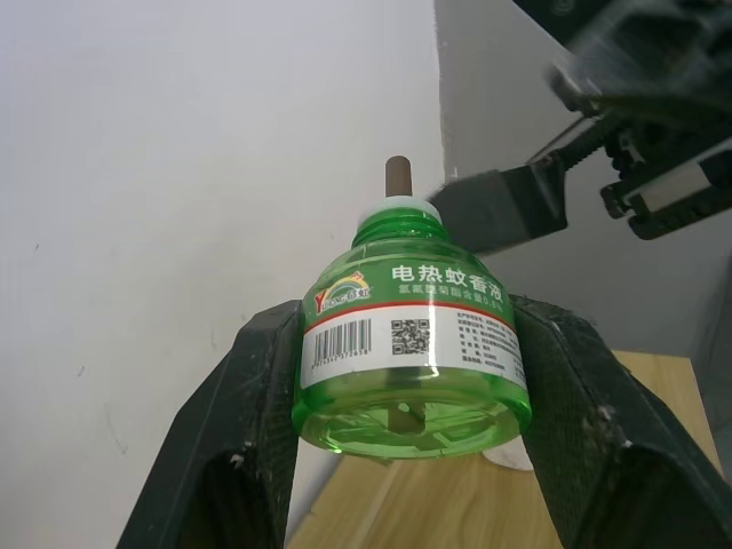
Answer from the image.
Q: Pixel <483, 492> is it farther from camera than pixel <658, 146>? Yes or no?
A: yes
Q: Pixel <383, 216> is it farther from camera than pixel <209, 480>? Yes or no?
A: yes
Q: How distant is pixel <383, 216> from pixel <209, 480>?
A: Roughly 62 mm.
